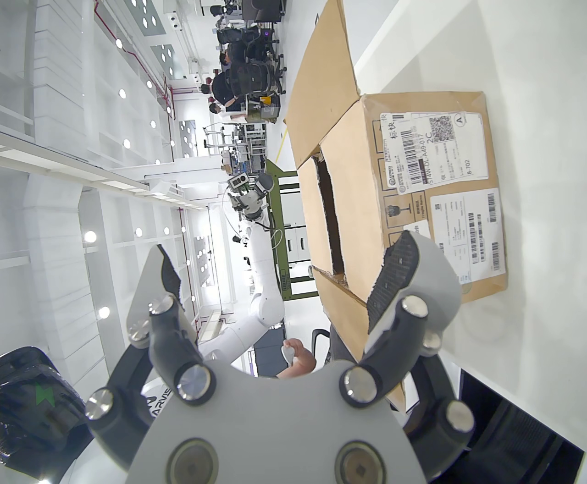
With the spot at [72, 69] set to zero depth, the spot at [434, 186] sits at -3.554 m.
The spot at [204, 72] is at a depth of 5.777 m.
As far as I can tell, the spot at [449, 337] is 0.338 m from the camera.
